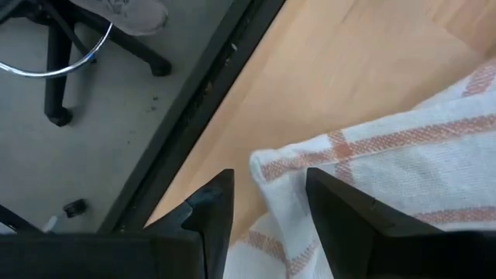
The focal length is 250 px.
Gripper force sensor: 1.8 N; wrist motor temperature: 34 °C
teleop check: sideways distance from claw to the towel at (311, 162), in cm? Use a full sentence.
Lining my fingers up with the towel at (311, 162) takes a sideways move of 1.7 cm to the right.
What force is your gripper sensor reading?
My gripper force sensor reads 1.8 N.
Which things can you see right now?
I can see a white cloth with reddish-brown stripes, a wooden surface, my dark gripper fingers, a grey floor and part of a chair or stool base.
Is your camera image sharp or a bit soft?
The image is a bit soft, with little fine detail.
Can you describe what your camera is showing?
My dark gripper fingers are positioned at the corner of a striped white cloth on a light wooden surface, with a grey floor and the base of a chair or stool visible beyond the edge.
